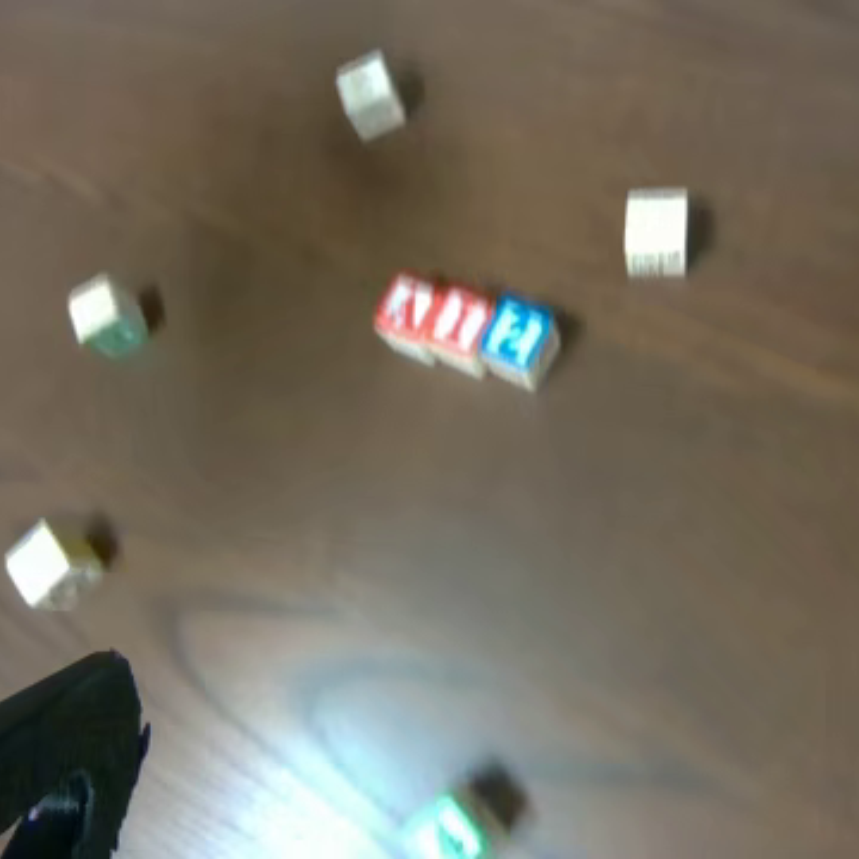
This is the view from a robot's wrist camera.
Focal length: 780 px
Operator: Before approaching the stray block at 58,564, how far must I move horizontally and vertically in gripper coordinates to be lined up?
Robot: Left: 9.5 inches; down: 6.6 inches.
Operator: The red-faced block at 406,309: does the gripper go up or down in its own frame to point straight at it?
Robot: Down.
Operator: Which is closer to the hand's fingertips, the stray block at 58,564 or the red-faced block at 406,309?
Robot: The red-faced block.
